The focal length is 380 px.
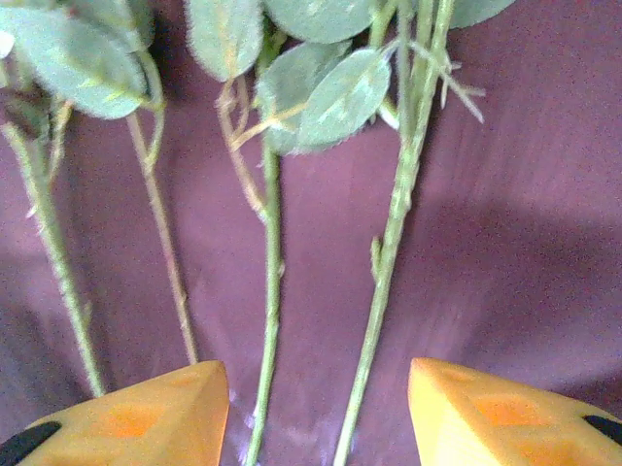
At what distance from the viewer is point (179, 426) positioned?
0.207 feet

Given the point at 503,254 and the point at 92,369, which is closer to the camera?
the point at 503,254

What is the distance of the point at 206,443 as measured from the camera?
3.02 inches

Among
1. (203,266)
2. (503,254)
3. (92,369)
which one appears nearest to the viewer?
(503,254)

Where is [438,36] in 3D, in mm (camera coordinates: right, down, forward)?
(33, -51, 99)

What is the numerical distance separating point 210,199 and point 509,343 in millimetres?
124

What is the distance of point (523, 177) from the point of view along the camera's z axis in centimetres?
10.7

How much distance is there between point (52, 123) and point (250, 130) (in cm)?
12.1

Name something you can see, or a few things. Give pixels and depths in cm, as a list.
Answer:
- leaves (321, 97): 10.8 cm

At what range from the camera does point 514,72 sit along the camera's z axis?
0.332ft

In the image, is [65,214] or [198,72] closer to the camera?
[198,72]

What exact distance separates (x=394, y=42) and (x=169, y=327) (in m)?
0.17

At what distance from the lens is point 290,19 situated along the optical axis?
0.346ft

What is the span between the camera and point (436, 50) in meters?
0.10

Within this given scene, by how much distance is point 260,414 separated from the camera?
0.18 metres

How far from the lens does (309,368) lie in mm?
158

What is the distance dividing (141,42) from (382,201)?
0.10 meters

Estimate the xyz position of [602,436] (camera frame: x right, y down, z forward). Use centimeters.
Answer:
(4.4, 3.1, 5.7)
